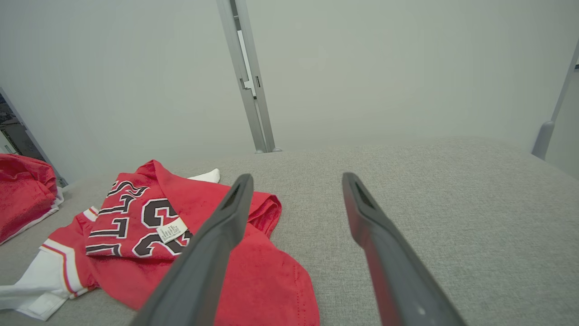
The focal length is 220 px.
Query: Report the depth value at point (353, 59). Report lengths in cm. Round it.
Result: 69 centimeters
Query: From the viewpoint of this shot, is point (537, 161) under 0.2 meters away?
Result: no
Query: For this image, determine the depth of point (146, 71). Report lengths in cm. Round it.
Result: 76 centimeters
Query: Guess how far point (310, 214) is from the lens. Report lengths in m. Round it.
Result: 0.30 meters
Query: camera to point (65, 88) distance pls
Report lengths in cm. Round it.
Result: 81 centimeters
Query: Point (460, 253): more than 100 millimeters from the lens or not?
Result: yes
